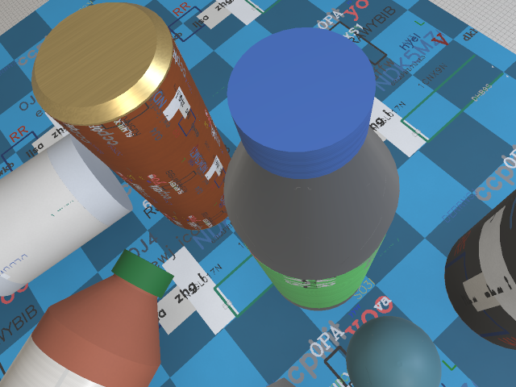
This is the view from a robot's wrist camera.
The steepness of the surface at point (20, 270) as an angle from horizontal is 77°.
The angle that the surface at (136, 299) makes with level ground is 51°.
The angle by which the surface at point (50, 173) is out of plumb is 84°.
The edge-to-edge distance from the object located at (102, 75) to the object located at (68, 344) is 3 cm.
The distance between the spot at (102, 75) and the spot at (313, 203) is 9 cm.
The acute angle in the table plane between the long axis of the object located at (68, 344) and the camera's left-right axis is 62°.
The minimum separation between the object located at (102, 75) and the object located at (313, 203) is 3 cm.
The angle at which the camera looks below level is 67°.
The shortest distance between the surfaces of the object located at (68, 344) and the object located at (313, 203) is 5 cm.
